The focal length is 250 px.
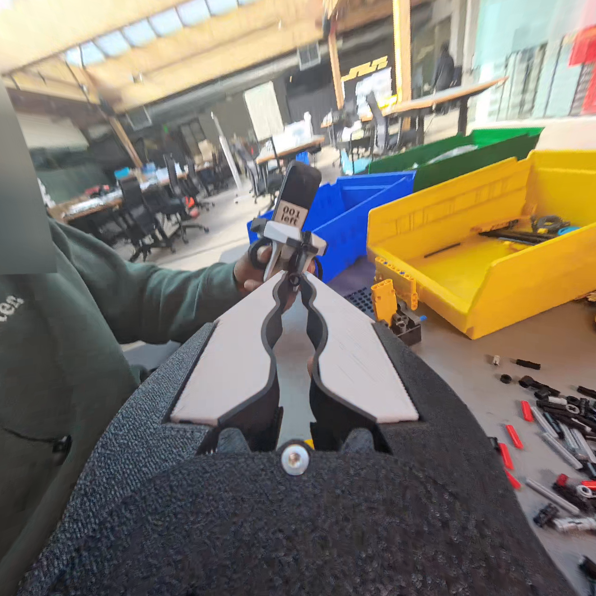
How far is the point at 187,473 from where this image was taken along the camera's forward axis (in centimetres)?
4.9

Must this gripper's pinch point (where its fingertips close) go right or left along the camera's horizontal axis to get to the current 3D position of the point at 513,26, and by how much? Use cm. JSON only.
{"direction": "right", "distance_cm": 320.2}

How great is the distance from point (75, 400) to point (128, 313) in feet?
0.557

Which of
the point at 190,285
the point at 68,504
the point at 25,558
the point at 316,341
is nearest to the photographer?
the point at 316,341

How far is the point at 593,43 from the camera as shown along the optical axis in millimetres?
3073

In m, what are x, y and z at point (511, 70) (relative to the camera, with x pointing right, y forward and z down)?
(3.421, 4.002, -3.640)

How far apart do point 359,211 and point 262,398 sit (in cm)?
40.3

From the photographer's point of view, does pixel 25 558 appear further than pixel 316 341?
Yes

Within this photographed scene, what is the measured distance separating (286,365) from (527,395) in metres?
0.231

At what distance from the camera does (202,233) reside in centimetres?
387.9

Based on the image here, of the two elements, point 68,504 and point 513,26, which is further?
point 513,26

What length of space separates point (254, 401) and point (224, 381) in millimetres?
12

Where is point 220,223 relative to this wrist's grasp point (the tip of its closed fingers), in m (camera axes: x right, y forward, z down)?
(-1.250, 3.884, -1.186)

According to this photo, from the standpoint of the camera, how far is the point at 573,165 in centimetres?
35.0

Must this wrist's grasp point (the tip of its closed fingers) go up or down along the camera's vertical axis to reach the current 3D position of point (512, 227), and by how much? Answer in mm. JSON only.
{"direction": "up", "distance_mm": 99}

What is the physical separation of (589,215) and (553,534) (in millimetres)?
409

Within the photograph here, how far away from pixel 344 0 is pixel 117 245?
21.021 ft

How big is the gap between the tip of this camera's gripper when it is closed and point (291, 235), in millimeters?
66

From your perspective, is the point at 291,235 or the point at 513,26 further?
the point at 513,26

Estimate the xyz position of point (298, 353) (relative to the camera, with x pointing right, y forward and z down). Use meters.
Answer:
(0.001, 0.324, 0.071)

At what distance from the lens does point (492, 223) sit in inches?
16.07

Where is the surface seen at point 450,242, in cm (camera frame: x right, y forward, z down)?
(25.8, 42.3, -9.3)

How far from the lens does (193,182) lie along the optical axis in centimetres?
484.8

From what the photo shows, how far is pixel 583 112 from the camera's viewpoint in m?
3.335

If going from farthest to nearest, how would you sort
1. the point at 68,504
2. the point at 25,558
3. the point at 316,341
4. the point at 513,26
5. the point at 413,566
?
the point at 513,26 > the point at 68,504 > the point at 25,558 > the point at 316,341 > the point at 413,566

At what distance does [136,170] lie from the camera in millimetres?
4824

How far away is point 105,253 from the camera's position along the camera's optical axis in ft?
1.204
